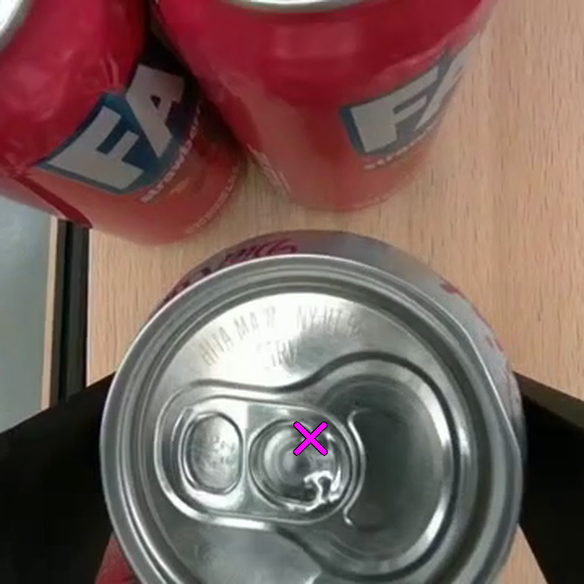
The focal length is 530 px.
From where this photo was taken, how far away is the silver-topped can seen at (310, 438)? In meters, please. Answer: ~0.075 m
